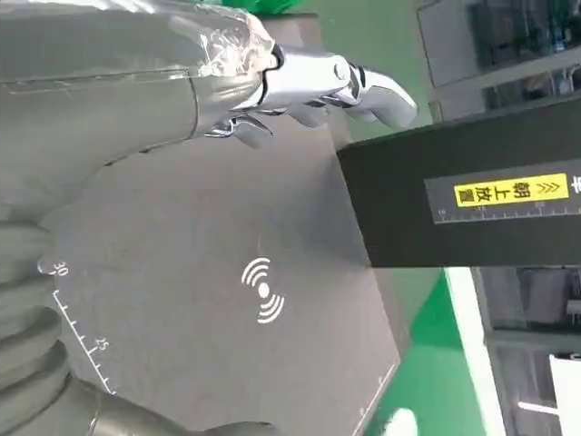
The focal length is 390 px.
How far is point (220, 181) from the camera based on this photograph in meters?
0.304

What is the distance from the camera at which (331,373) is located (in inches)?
15.42

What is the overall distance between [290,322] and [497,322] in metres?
3.192

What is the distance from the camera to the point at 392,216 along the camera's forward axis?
16.75 inches

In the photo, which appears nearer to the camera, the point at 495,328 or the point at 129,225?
the point at 129,225

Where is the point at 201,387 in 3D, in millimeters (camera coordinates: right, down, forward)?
(-61, 116, 271)

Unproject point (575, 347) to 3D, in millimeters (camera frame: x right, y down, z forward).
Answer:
(1971, 898, 2520)

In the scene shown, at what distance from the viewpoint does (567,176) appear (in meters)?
0.306

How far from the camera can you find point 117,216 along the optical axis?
23.7 cm

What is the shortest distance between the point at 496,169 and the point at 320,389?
0.266 metres

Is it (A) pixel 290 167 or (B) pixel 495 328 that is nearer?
(A) pixel 290 167

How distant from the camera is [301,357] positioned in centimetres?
35.9

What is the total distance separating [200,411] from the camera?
26.8 cm

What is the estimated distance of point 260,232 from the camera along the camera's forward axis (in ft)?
1.097

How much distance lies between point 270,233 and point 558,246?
26.0 cm

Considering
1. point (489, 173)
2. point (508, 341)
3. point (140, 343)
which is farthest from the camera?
point (508, 341)

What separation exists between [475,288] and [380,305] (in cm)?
284.2

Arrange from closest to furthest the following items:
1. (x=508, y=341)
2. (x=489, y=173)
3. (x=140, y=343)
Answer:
(x=140, y=343) → (x=489, y=173) → (x=508, y=341)

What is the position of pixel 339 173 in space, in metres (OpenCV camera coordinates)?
(0.057, -0.050, 0.442)

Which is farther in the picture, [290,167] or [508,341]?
[508,341]

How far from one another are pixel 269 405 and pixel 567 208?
30.3cm

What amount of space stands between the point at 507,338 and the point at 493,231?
3.075m

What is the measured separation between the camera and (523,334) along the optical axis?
2.811m
